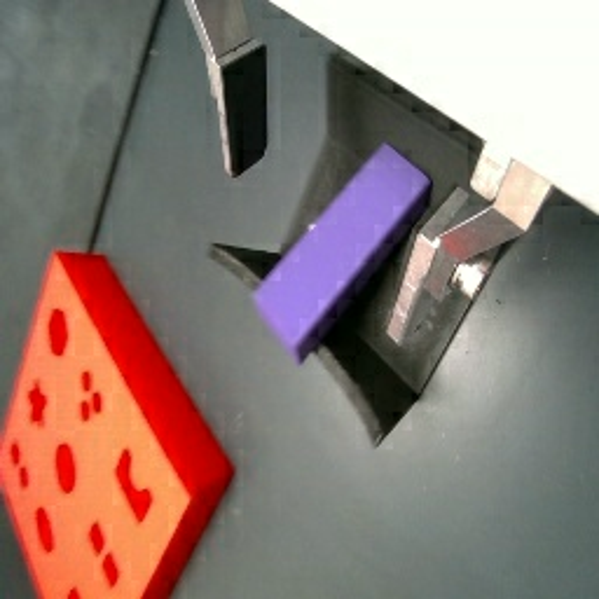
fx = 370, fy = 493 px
> I'm trying to figure out if the spot at pixel <157, 520> or the spot at pixel <59, 396> is closer to the camera. Which? Answer in JSON.
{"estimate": "spot at pixel <157, 520>"}
> I'm trying to figure out if the spot at pixel <214, 258> or the spot at pixel <260, 539> is closer to the camera. Which? Answer in JSON.
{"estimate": "spot at pixel <214, 258>"}
> I'm trying to figure out if the spot at pixel <415, 202> or the spot at pixel <197, 139> is closer to the camera. Which? Answer in JSON.
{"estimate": "spot at pixel <415, 202>"}
> Could you work out the distance between the spot at pixel <525, 321> and the spot at pixel <59, 396>, in cm? Answer in JSON.
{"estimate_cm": 38.0}
> Range to the spot at pixel <525, 321>, in cm? Answer in JSON.
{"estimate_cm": 19.2}
